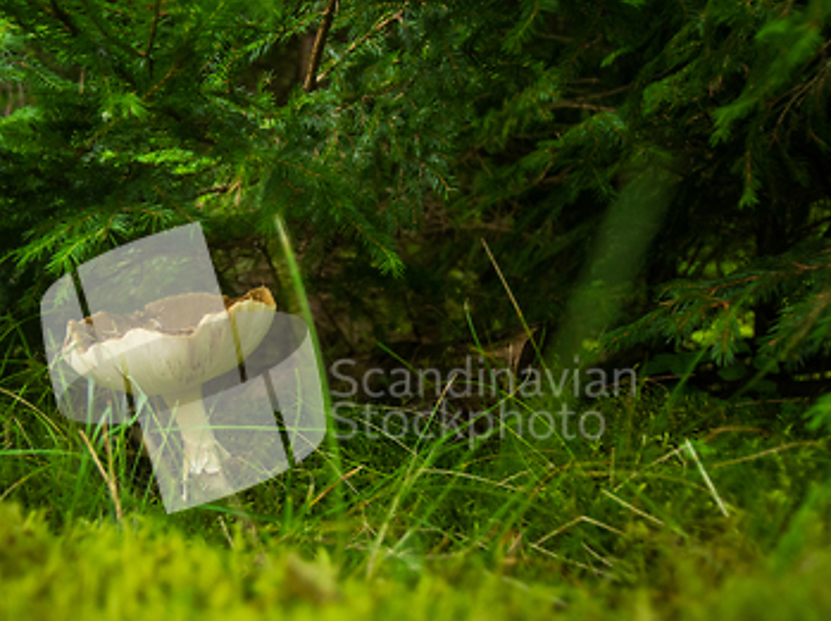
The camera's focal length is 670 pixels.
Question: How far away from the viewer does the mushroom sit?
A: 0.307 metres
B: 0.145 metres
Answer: A: 0.307 metres

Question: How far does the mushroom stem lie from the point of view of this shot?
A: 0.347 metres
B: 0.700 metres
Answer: A: 0.347 metres

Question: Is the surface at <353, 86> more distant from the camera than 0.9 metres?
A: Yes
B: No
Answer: B: No

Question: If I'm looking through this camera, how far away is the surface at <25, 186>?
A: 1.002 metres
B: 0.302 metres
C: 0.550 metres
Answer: B: 0.302 metres

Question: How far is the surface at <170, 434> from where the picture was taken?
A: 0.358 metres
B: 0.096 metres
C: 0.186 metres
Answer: A: 0.358 metres

